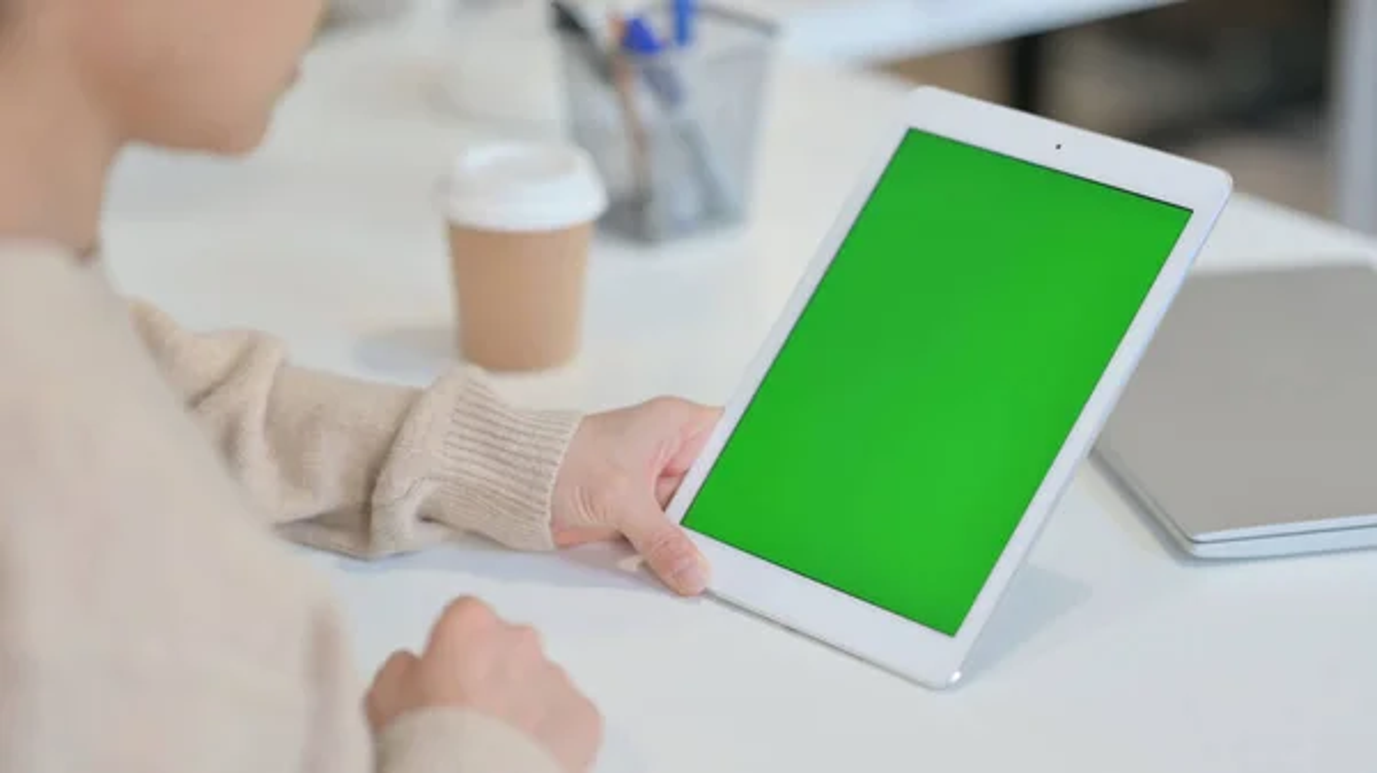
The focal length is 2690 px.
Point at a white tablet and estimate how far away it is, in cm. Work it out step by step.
Pixel: (942, 379)
Endpoints: (781, 622), (1098, 136)
Size in pixels = √((1098 − 781)² + (622 − 136)²) = 580 px
Actual size ≈ 25.3 cm
Distance from the camera = focal length × actual size ÷ size in pixels = 2690 × 25.3 ÷ 580 = 117.3 cm
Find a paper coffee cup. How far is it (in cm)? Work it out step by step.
Pixel: (522, 251)
Endpoints: (515, 370), (526, 145)
Size in pixels = √((526 − 515)² + (370 − 145)²) = 225 px
Actual size ≈ 11.3 cm
Distance from the camera = focal length × actual size ÷ size in pixels = 2690 × 11.3 ÷ 225 = 135.1 cm
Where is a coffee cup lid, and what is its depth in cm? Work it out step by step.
Pixel: (524, 186)
Endpoints: (444, 186), (604, 189)
Size in pixels = √((604 − 444)² + (189 − 186)²) = 160 px
Actual size ≈ 8.0 cm
Distance from the camera = focal length × actual size ÷ size in pixels = 2690 × 8.0 ÷ 160 = 134.5 cm
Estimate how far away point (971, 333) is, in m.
1.179
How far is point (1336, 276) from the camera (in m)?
1.397
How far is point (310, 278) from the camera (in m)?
1.473
